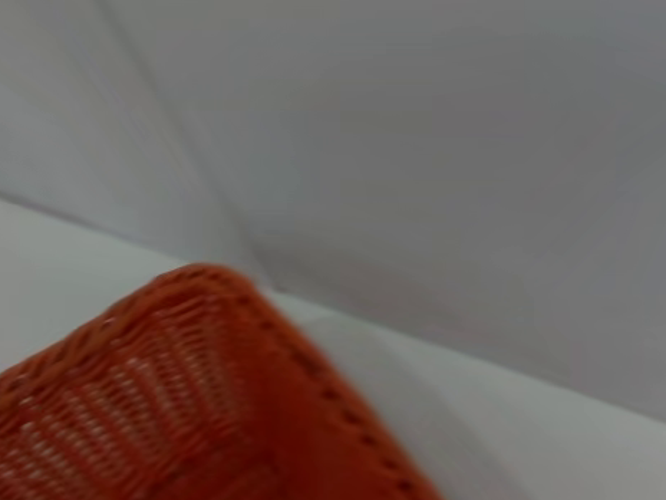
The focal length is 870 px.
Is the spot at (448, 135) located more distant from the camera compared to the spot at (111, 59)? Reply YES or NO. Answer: NO
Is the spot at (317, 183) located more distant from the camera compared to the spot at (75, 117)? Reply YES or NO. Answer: NO
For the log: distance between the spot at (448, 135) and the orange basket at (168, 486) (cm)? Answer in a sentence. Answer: The estimated distance from the orange basket at (168, 486) to the spot at (448, 135) is 23.7 centimeters.
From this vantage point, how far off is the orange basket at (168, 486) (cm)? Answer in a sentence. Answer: The camera depth at the orange basket at (168, 486) is 43.5 centimeters.
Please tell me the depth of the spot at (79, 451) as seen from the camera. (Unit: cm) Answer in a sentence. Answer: The z-distance from the camera to the spot at (79, 451) is 41.5 centimeters.
